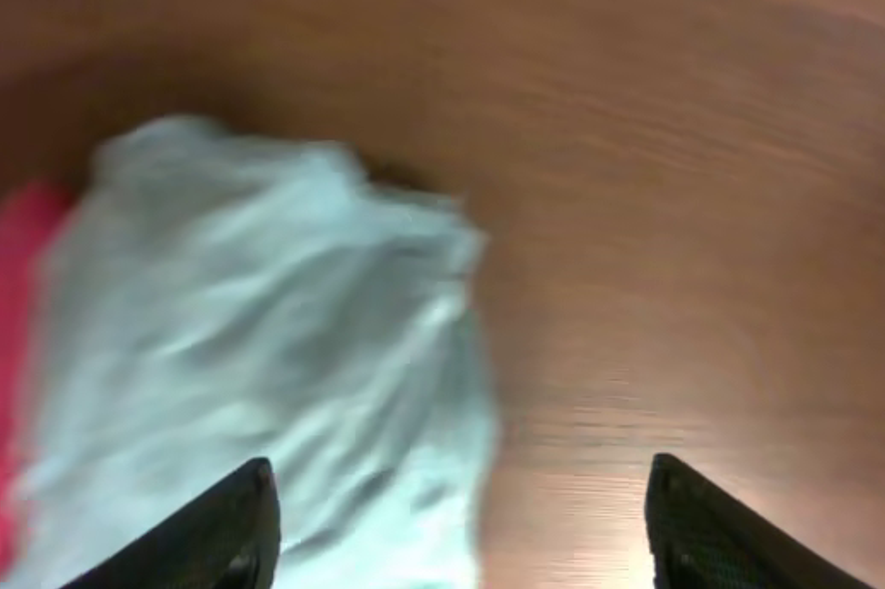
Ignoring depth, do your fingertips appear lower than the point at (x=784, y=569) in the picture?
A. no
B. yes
A.
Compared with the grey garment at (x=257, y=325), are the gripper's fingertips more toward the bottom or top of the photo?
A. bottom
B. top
A.
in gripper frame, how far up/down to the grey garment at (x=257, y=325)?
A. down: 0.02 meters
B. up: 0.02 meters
A.
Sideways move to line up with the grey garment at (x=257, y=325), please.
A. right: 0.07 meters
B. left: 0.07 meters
B.
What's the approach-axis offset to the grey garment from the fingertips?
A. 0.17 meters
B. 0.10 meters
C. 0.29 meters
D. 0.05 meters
B.
